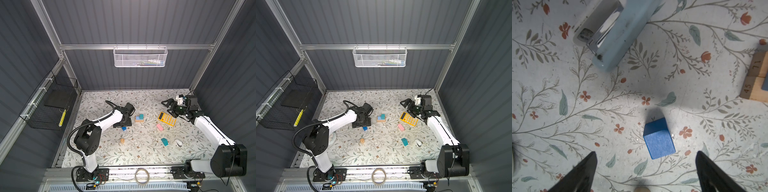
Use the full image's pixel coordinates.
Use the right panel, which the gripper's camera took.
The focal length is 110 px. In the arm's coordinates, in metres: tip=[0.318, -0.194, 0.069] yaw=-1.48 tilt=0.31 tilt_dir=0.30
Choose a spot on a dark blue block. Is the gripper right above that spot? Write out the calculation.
Dark blue block: pixel (658, 141)
Spot straight below the gripper: (646, 140)
Error right in the image ~ 0.013 m
Error up in the image ~ -0.001 m
Image right, in the arm's axes = (cos(yaw), sin(yaw)) = (cos(-1.48), sin(-1.48)) = (0.091, -0.996)
Image up, in the arm's axes = (-sin(yaw), cos(yaw)) = (0.996, 0.091)
Move = error right * image right + error up * image up = 0.013 * (0.091, -0.996) + (-0.001) * (0.996, 0.091) = (0.000, -0.013) m
New position = tip + move = (0.318, -0.194) + (0.000, -0.013) = (0.318, -0.207) m
Distance to move = sqrt(0.000**2 + (-0.013)**2) = 0.013 m
Lined up (within 0.02 m)? 0.013 < 0.02, so yes
